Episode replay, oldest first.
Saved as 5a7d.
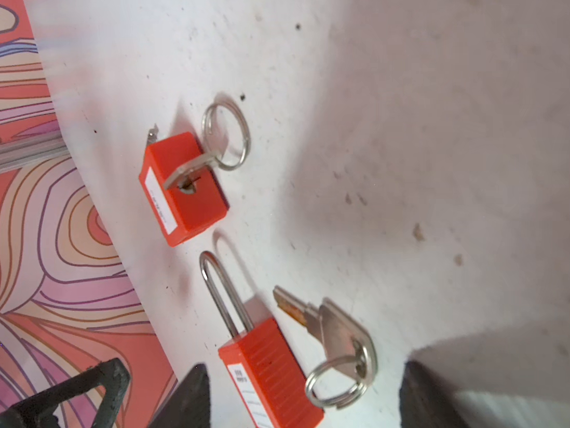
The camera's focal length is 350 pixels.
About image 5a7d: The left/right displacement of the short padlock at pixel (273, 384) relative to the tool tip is 1.0 cm to the left.
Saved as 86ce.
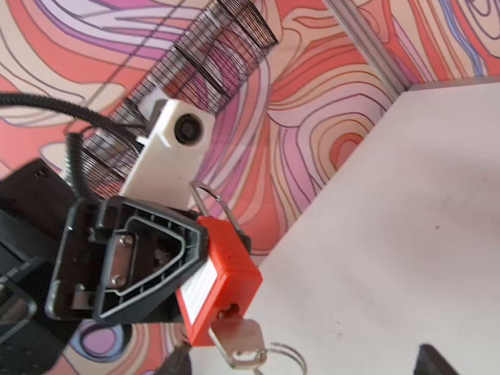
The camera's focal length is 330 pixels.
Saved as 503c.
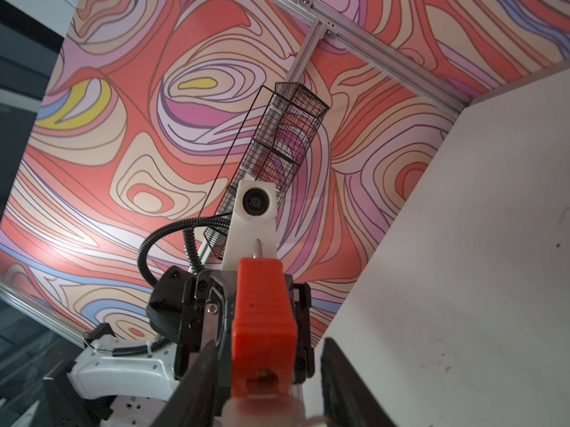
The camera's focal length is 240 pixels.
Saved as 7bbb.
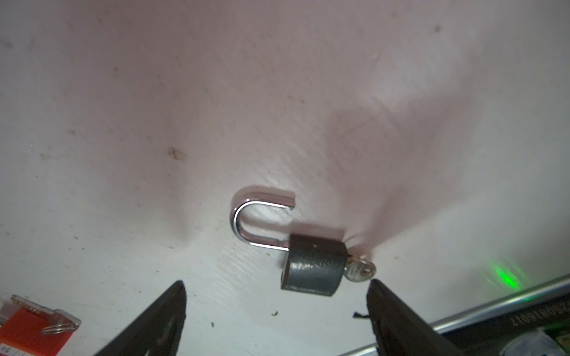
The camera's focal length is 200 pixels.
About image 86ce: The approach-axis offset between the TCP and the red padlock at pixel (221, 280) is 4.7 cm.
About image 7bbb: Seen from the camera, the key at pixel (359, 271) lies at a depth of 10.9 cm.
